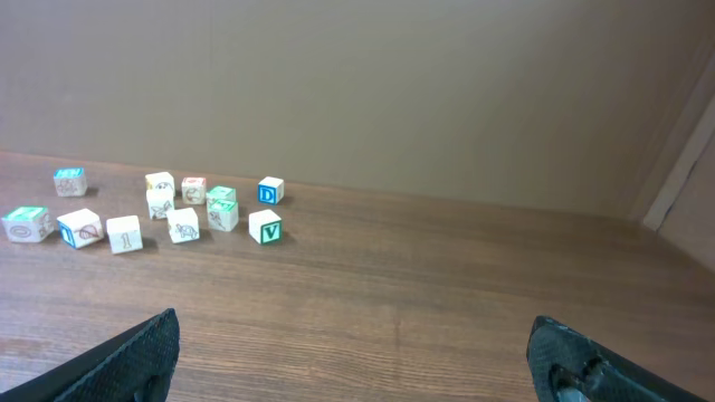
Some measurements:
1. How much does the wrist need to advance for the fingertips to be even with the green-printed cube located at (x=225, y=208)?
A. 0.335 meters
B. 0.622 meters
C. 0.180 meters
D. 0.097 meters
A.
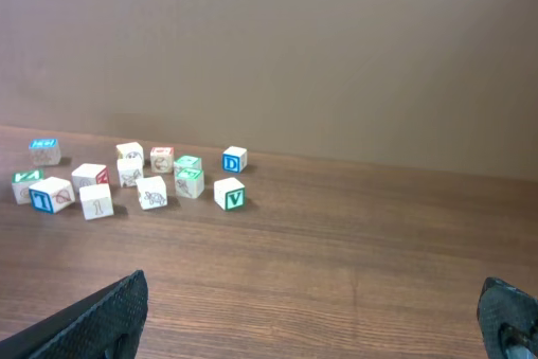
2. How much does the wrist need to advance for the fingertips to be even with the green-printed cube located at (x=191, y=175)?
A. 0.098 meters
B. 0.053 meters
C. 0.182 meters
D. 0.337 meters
D.
